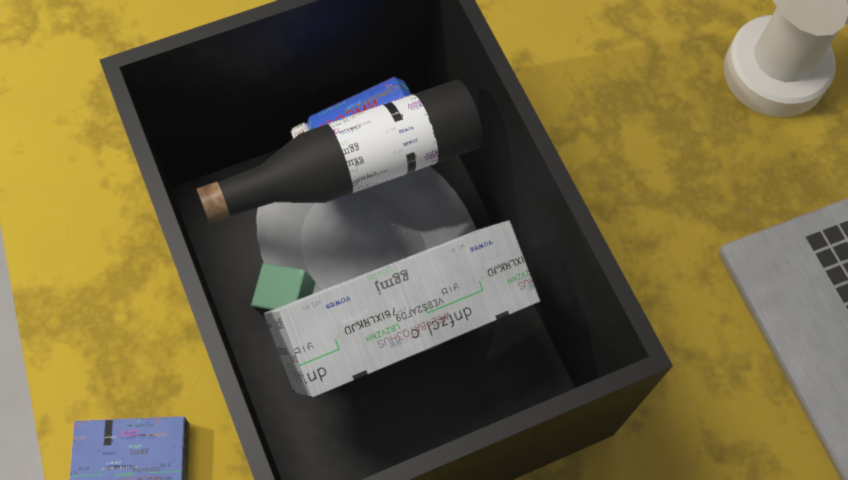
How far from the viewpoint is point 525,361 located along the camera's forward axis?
98.0 cm

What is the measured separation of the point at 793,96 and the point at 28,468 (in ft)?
4.437

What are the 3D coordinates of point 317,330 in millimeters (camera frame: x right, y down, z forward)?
(-78, 67, 782)

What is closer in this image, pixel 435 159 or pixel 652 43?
pixel 435 159

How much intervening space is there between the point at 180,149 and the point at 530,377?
38.5 centimetres

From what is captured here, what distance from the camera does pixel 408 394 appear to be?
0.964 metres

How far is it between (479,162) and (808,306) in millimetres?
338

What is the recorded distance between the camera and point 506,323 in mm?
994

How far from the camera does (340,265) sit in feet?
3.147

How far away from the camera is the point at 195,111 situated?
93.9 cm

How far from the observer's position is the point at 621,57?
1.117 meters

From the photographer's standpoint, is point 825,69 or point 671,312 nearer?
point 671,312

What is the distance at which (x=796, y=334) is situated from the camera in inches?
38.91

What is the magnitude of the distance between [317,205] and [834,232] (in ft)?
1.637

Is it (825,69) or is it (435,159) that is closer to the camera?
(435,159)

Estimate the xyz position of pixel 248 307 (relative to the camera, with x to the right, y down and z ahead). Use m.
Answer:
(-0.164, 0.063, 0.992)

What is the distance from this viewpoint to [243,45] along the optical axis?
0.883 meters
